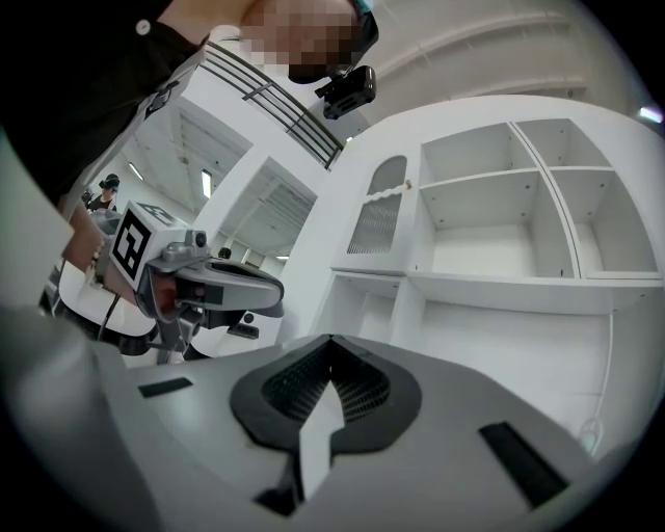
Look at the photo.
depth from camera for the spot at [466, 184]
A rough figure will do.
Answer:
about 0.37 meters
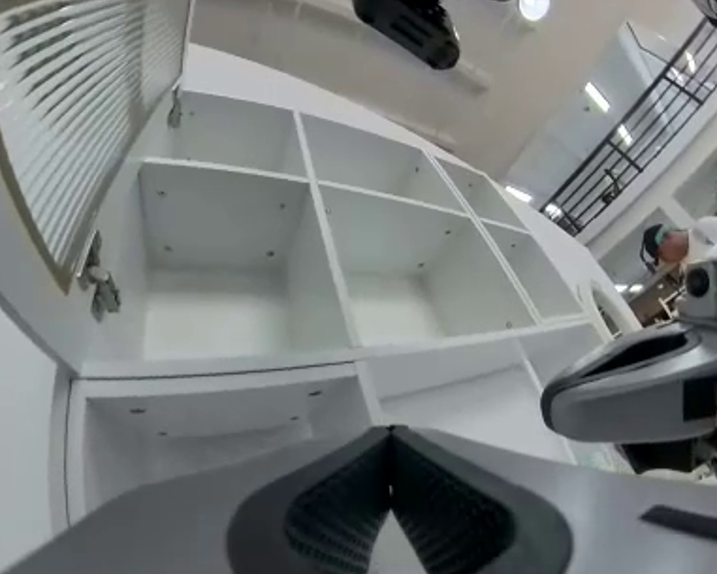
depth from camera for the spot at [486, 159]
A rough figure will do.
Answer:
about 4.90 meters
